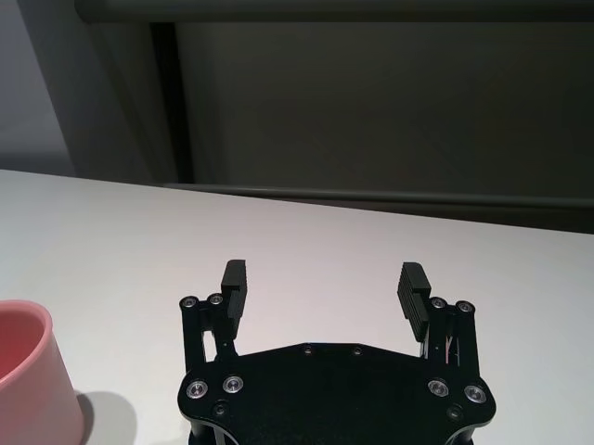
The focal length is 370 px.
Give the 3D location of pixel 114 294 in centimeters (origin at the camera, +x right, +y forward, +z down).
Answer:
(-16.6, 32.8, 6.1)

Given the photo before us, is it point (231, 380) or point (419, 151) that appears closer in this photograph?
point (231, 380)

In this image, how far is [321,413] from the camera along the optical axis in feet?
0.320

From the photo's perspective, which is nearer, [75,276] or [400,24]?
[75,276]

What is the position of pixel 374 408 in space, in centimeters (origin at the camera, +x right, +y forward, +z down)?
(2.1, 9.9, 5.0)

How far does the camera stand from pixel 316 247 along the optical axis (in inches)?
15.40

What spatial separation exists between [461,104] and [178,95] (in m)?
0.688

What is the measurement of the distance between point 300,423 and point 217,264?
0.283 meters

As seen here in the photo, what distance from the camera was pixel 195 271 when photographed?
357 mm

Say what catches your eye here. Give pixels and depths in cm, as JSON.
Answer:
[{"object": "cup", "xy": [28, 380], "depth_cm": 16.5}]

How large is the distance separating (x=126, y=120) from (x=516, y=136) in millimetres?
884

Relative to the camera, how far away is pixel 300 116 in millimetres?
887

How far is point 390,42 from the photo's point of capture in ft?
2.567

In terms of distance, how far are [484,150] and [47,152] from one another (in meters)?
0.920

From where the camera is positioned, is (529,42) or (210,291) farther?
(529,42)

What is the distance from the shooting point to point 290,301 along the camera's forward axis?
319 mm

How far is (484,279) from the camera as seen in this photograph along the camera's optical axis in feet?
1.126

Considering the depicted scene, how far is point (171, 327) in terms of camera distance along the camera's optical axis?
0.962 ft
